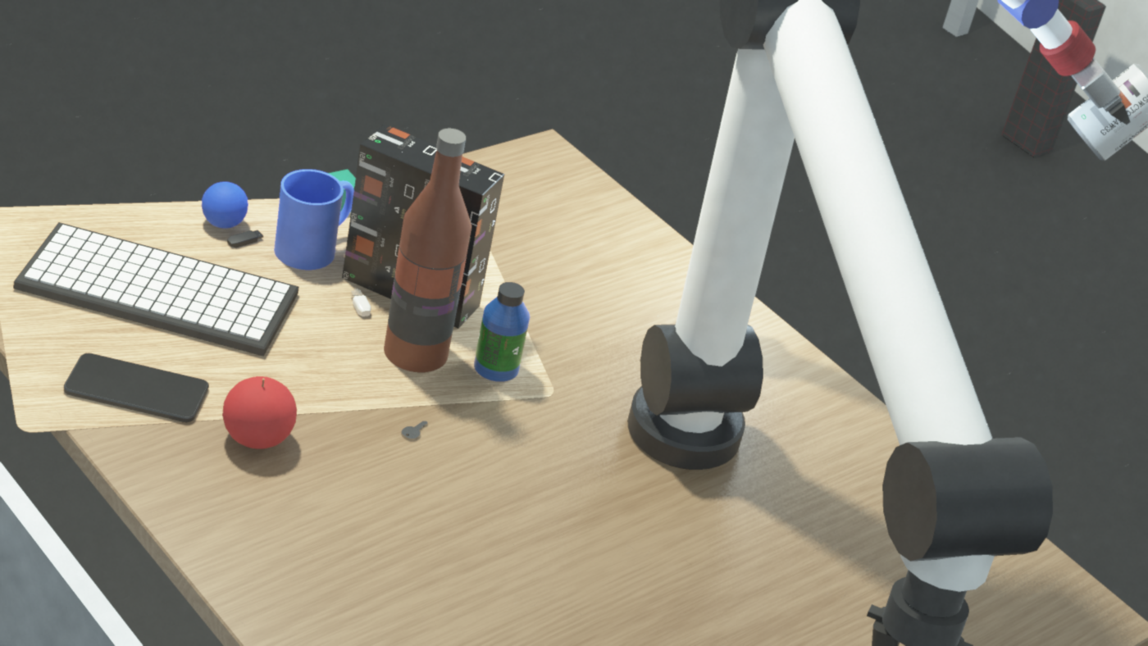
Input: Estimate the distance from the camera to point column 441, row 301. (in meters)
Output: around 2.3 m
Input: Is the bottle near column 503, row 334 nearer the camera than point column 525, row 179 is? Return a boolean.
Output: true
Input: Camera distance of the phone near column 136, row 387? (in meters)
Output: around 2.3 m
Input: What's the depth to the key near column 412, row 431? (in meters)
Output: around 2.3 m
Input: Which is at a greater distance from the camera, point column 262, row 424 or the plug near column 244, row 238?
Output: the plug near column 244, row 238
Input: Is point column 202, row 278 less than 1 m out from the lens? Return a boolean.
Output: false
